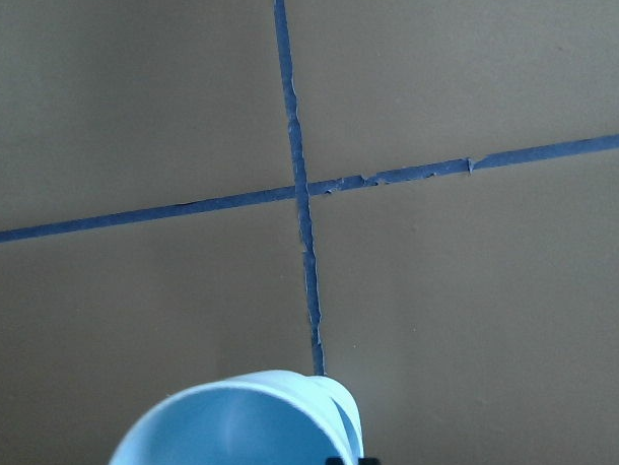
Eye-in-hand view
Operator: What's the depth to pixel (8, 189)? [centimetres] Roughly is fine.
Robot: 42
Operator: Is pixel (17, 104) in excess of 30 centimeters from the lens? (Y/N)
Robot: Y
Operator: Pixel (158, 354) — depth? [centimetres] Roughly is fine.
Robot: 37
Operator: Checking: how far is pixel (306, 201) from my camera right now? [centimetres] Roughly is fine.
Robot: 36
